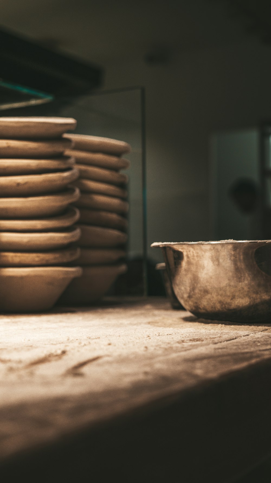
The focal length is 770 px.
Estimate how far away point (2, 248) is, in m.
1.16
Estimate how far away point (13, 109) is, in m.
1.42
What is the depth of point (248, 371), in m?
0.80
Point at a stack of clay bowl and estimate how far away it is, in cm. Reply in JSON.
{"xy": [100, 215], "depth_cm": 127.9}
